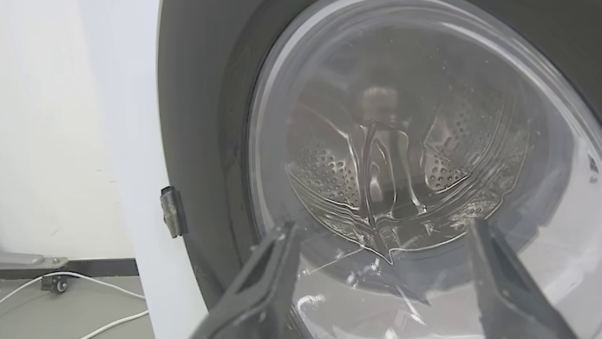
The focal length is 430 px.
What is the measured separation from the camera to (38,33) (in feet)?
3.449

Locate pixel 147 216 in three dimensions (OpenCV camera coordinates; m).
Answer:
(-0.153, 0.049, 0.473)

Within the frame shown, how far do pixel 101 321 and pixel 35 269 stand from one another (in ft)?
0.905

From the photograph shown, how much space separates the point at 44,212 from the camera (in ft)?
3.960

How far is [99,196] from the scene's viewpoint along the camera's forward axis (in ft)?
3.872

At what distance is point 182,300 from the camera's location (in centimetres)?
50.8

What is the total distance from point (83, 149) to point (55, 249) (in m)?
0.305

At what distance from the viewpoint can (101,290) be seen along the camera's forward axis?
46.99 inches

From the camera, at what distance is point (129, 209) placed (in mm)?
475

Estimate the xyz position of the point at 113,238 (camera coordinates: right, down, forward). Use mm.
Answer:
(-484, 185, 1223)

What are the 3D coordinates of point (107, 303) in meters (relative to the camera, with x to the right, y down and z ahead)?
(-0.472, 0.334, 1.137)

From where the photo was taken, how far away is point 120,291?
1.182 meters

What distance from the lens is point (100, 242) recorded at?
4.035ft

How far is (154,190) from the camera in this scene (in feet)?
1.512
